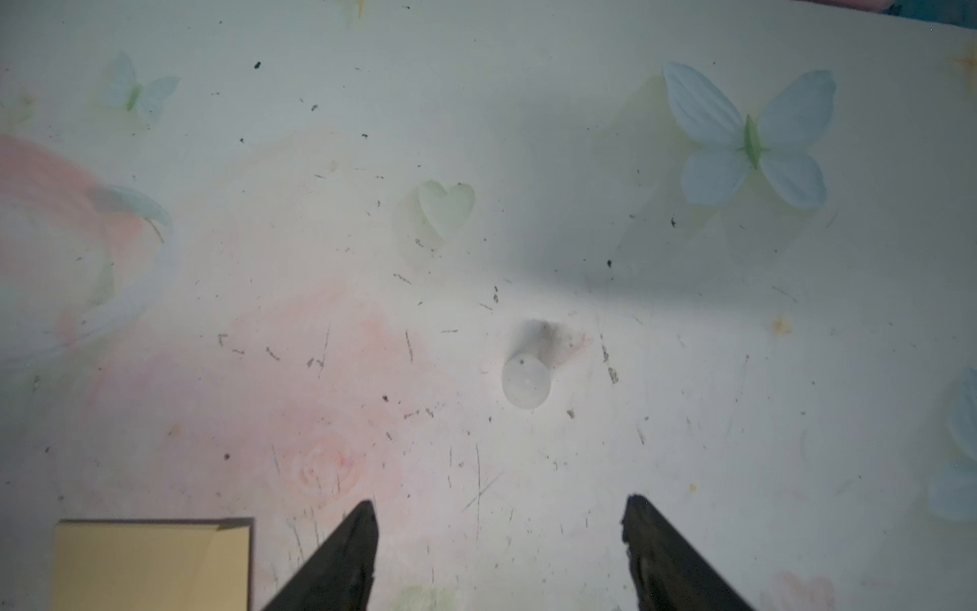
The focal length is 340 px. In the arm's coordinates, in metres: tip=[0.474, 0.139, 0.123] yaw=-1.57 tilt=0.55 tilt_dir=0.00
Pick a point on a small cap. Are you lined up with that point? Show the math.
Small cap: pixel (525, 383)
Spot straight below the gripper: (493, 429)
Gap right in the picture ≈ 0.019 m
Gap up in the picture ≈ 0.025 m
Picture right, in the arm's axes = (cos(yaw), sin(yaw)) = (cos(-1.57), sin(-1.57)) = (0.001, -1.000)
Picture up, in the arm's axes = (-sin(yaw), cos(yaw)) = (1.000, 0.001)
Move = gap right × picture right + gap up × picture up = 0.019 × (0.001, -1.000) + 0.025 × (1.000, 0.001) = (0.025, -0.019) m
New position = tip + move = (0.474, 0.139) + (0.025, -0.019) = (0.499, 0.120) m
Distance to move = √(0.025² + (-0.019)²) = 0.031 m
Lined up (within 0.02 m)? 0.031 ≥ 0.02, so no
